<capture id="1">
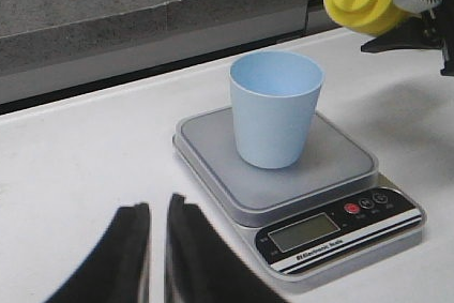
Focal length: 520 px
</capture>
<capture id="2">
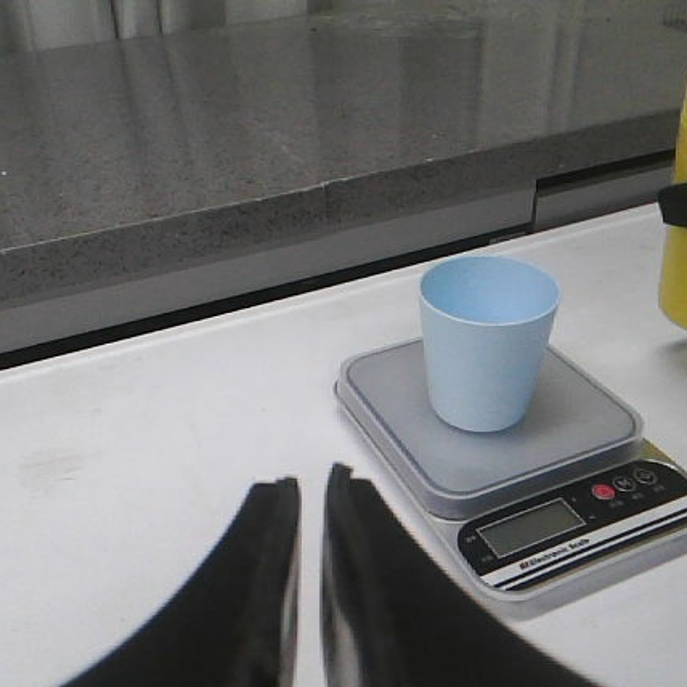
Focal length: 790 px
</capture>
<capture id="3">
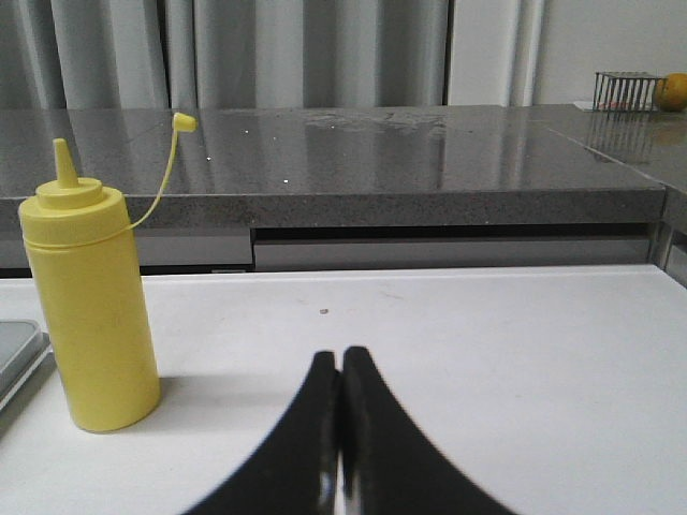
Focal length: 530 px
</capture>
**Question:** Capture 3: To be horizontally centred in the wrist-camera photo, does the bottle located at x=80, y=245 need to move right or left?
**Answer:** right

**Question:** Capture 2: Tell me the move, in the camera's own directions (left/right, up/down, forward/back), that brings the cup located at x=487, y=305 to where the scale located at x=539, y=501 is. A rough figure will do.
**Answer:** 2 centimeters to the right; 11 centimeters down; 3 centimeters back

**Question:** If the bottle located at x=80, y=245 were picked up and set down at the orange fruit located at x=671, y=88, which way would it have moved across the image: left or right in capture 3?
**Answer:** right

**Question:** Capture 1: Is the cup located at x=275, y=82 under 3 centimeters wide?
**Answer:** no

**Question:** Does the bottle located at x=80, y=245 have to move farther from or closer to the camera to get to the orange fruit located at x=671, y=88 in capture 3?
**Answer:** farther

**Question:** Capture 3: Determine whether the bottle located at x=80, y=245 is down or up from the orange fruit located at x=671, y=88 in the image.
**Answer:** down

